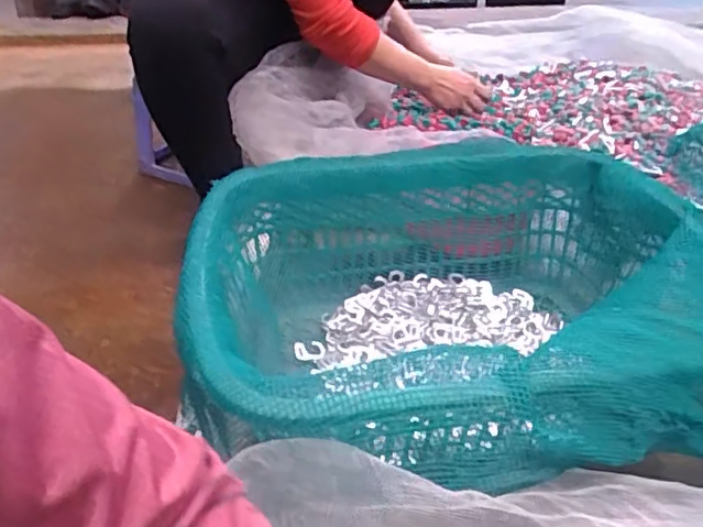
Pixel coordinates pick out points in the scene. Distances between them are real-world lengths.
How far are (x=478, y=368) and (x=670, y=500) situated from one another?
156 millimetres

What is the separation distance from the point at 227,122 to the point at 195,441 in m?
0.694

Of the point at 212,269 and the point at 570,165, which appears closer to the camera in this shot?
the point at 212,269

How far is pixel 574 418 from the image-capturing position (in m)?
0.444

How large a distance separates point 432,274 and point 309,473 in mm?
373

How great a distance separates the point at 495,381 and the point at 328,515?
0.138 meters

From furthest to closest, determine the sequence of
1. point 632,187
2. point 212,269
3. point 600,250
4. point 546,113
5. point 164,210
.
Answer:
point 164,210, point 546,113, point 600,250, point 632,187, point 212,269

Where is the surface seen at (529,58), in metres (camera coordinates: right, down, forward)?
(0.378, -0.433, 1.365)

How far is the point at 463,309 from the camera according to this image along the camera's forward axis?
701 millimetres

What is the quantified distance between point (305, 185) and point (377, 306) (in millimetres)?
151

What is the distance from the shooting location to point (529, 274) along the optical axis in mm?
763

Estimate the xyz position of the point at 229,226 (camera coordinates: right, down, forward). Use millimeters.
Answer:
(-116, -36, 620)

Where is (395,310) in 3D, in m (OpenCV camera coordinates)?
(0.047, 0.050, 0.699)

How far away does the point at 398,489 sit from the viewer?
40.8cm

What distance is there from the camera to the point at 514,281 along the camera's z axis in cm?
76.3

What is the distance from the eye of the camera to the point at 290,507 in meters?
0.405

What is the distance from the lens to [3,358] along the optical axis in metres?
0.228

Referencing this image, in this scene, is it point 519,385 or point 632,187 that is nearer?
point 519,385

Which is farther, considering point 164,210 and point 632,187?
point 164,210

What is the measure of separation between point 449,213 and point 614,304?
0.258 meters

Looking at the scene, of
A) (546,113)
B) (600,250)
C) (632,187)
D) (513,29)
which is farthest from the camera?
(513,29)

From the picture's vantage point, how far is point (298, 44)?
1.050 meters

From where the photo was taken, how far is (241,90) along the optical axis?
98.3cm
